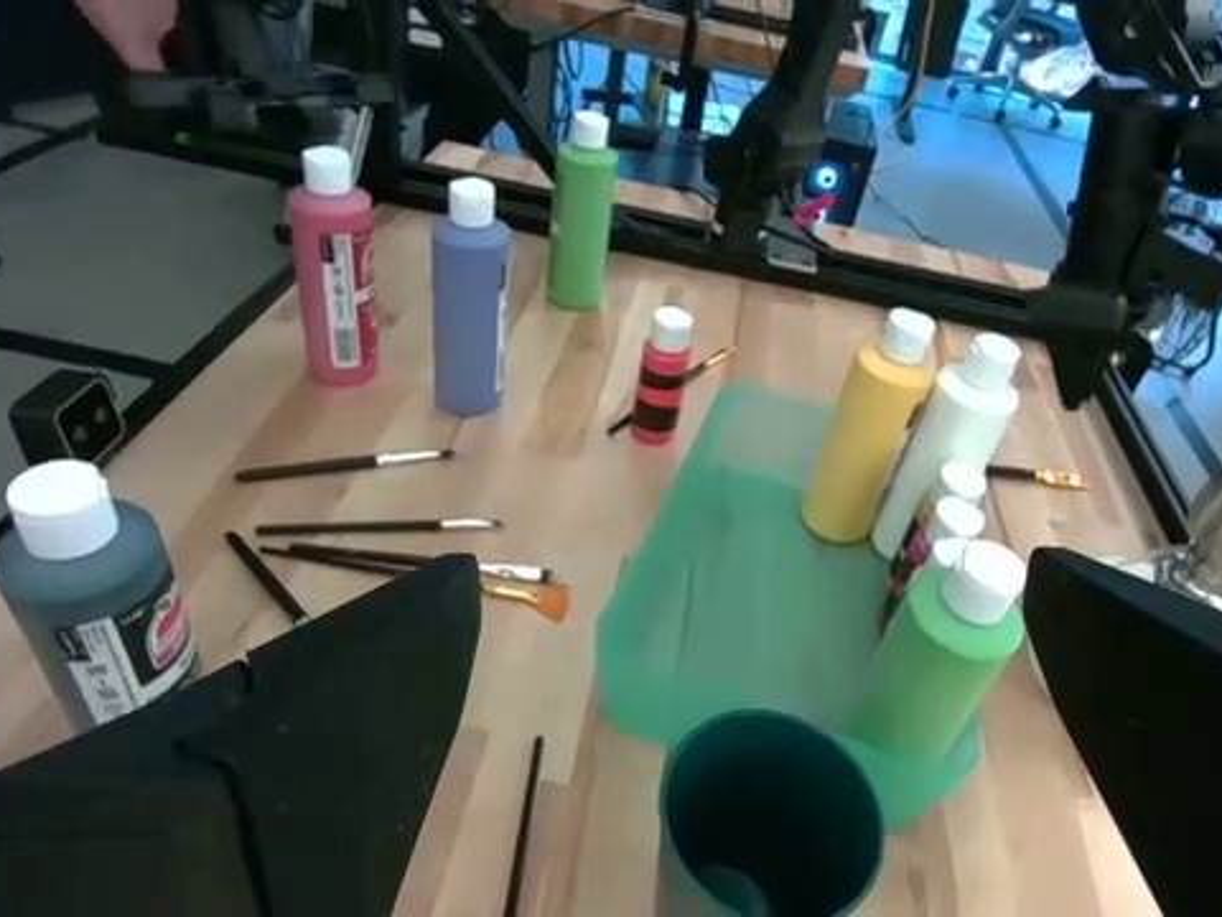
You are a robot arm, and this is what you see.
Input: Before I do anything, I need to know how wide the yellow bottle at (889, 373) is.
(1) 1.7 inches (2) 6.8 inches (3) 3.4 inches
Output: (1) 1.7 inches
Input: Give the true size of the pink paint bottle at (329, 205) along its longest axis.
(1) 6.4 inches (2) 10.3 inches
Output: (1) 6.4 inches
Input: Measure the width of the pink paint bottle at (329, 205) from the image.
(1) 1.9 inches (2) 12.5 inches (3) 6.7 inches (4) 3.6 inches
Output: (1) 1.9 inches
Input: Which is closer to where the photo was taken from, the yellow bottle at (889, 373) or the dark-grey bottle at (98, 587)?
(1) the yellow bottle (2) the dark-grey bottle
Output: (2) the dark-grey bottle
